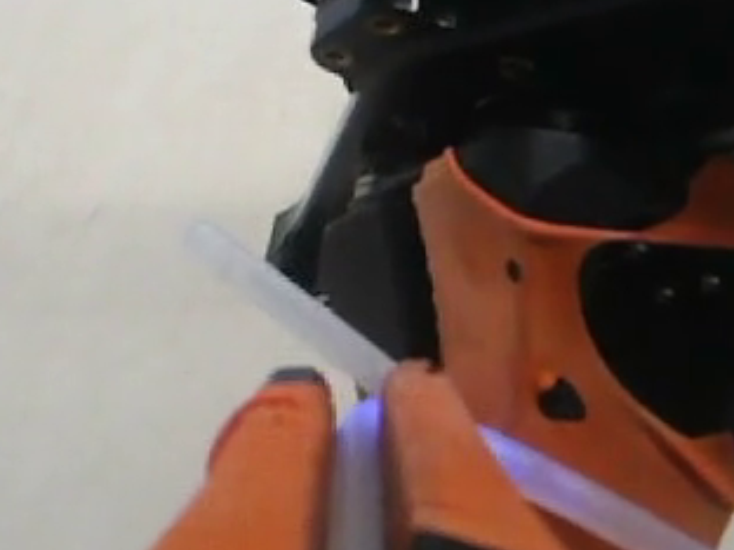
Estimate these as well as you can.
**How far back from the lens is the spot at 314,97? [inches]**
The z-distance from the camera to the spot at 314,97 is 20 inches.

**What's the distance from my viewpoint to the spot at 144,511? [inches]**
The spot at 144,511 appears at a camera distance of 15 inches.

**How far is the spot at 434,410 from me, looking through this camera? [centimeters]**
The estimated depth of the spot at 434,410 from the camera is 11 centimeters.

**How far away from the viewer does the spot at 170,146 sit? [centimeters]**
The depth of the spot at 170,146 is 50 centimeters.

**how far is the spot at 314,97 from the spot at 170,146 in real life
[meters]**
In the real scene, the spot at 170,146 and the spot at 314,97 are separated by 0.07 meters, point to point.

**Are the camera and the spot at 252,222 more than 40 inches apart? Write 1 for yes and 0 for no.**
0

